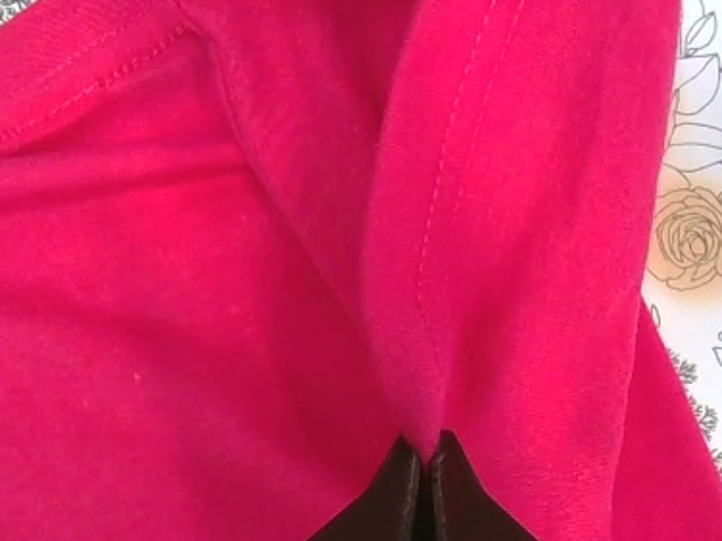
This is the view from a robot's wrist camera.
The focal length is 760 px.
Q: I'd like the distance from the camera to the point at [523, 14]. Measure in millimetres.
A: About 165 millimetres from the camera.
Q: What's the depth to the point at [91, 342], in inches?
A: Depth: 8.0 inches.
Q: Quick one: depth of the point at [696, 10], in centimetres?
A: Maybe 19.6 centimetres.
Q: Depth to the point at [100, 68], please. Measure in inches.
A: Approximately 7.9 inches.
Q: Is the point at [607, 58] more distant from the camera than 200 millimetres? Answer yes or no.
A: No
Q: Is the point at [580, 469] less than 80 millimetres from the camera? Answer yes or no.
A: No
